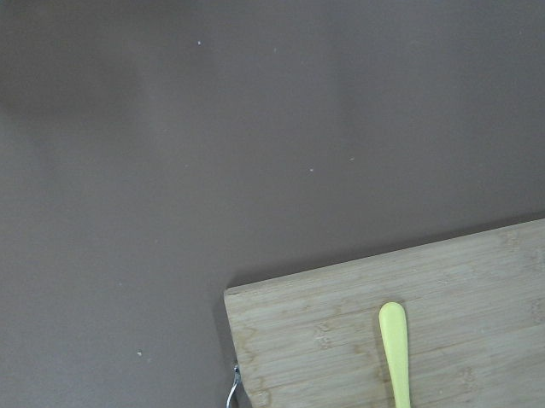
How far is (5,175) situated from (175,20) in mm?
181

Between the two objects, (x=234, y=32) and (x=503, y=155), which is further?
(x=503, y=155)

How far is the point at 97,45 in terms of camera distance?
0.313 m

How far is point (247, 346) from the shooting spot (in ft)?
1.059

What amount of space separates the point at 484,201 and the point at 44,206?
369 millimetres

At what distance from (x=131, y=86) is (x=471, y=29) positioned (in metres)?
0.289

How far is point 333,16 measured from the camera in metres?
0.328

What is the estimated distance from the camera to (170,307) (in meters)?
0.329

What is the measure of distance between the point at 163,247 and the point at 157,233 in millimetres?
13

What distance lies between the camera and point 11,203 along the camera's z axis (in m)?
0.313

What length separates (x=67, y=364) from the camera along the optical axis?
0.324 m

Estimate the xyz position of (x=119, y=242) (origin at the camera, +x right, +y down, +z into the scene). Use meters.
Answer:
(-0.124, 0.032, 0.323)

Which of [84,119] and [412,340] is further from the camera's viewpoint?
[412,340]

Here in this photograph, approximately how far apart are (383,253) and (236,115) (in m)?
0.170

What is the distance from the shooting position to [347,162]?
0.336m

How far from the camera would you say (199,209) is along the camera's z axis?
0.327 meters

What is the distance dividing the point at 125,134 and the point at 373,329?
0.258 meters

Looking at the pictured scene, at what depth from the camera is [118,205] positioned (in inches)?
12.63

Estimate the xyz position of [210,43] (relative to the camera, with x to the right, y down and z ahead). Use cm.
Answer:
(-5.0, -12.9, 32.1)

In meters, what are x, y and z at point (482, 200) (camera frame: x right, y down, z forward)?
(0.184, -0.003, 0.348)

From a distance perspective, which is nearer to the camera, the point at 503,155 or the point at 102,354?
the point at 102,354
